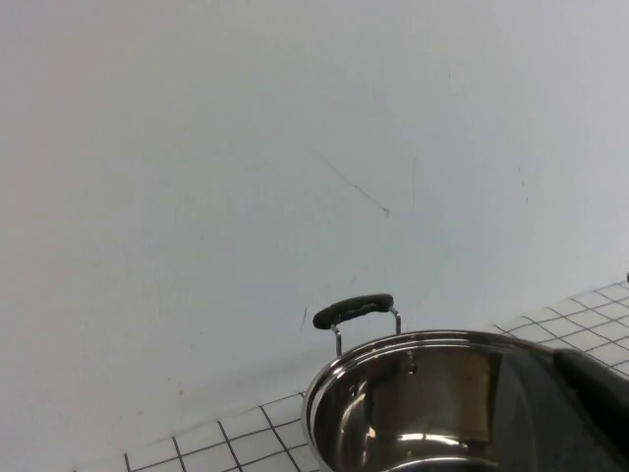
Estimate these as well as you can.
Prompt: Tell me the distance from the camera to the surface at (174, 164). [m] Tell me briefly.
Response: About 0.521 m.

Prompt: quick q: the surface at (517, 332) under 2 m from the cam?
Response: yes

Prompt: depth check: the surface at (281, 246) vs the surface at (572, 256), which is farther
Answer in a sentence.
Response: The surface at (572, 256) sits farther back.

